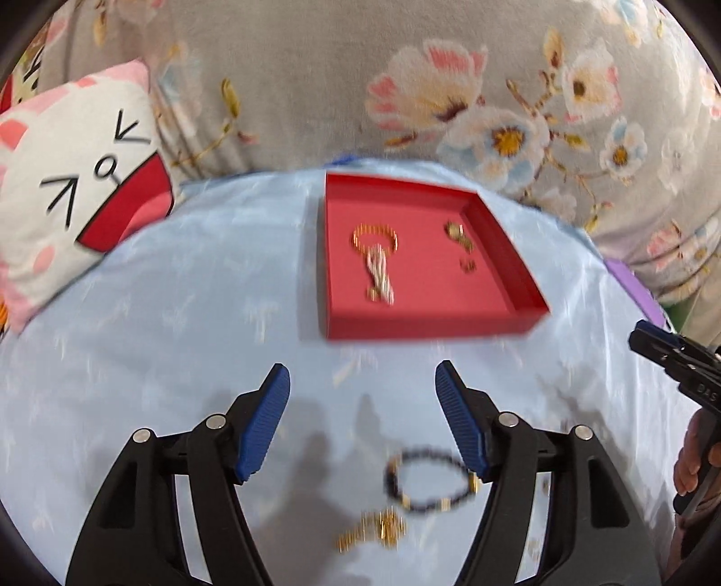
Input: I want to know how far the surface at (384, 86) is from the camera. Reply in plain English.
Output: About 0.334 m from the camera.
Input: I want to know how far the surface at (171, 386) is from the camera. Reply in plain English.
Output: About 0.180 m from the camera.
Input: I want to know how far the surface at (546, 299) is from the camera. Reply in plain English.
Output: About 0.346 m from the camera.
Input: I want to know how far the surface at (175, 318) is from the camera. Reply in plain English.
Output: About 0.231 m from the camera.
Input: I want to know how far the surface at (240, 180) is from the camera. Reply in plain English.
Output: About 0.408 m from the camera.
Input: I want to know how far the surface at (571, 378) is from the camera. Reply in plain English.
Output: About 0.249 m from the camera.
